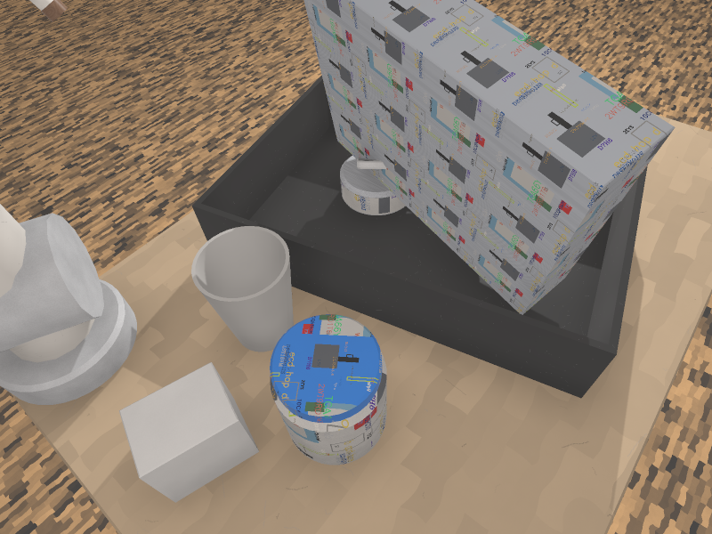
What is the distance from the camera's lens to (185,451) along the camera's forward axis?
0.31 m

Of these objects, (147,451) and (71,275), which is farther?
(71,275)

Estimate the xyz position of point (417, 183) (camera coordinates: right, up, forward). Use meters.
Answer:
(0.056, 0.076, 0.423)

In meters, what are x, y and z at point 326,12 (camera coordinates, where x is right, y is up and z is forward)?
(-0.023, 0.196, 0.357)

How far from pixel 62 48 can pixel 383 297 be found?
2689mm

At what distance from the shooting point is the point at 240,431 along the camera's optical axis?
32.9 centimetres

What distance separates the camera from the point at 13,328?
0.34 meters

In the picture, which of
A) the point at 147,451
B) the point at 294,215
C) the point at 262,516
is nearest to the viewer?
the point at 147,451

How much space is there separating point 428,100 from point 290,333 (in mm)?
187

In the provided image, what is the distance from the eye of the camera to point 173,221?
1.51 m

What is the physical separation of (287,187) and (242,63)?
185.3cm

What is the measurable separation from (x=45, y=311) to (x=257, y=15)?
8.374 ft

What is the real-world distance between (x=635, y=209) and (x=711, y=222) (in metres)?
0.16

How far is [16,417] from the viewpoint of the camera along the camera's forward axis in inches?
43.83

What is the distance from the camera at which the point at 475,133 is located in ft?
0.97

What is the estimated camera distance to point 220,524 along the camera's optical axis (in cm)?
33.8

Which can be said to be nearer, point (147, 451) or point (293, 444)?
point (147, 451)

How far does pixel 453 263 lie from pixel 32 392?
39.2cm

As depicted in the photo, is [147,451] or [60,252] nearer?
[147,451]

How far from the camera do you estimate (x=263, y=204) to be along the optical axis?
0.55 m

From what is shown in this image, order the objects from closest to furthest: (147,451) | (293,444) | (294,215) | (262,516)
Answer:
1. (147,451)
2. (262,516)
3. (293,444)
4. (294,215)

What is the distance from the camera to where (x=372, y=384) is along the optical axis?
297mm

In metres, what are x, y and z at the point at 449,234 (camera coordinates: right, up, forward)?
(0.088, 0.031, 0.439)
